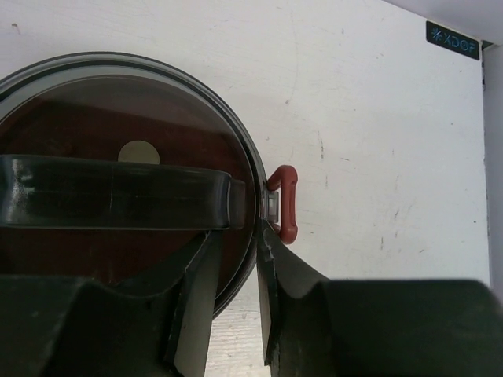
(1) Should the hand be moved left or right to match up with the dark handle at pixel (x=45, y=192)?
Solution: left
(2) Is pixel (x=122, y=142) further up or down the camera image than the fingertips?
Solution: up
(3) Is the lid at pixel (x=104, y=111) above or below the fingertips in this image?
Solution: above
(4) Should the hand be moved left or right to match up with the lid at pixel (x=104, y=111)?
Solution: left
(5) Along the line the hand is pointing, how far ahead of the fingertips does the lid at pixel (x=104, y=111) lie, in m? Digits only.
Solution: 0.050
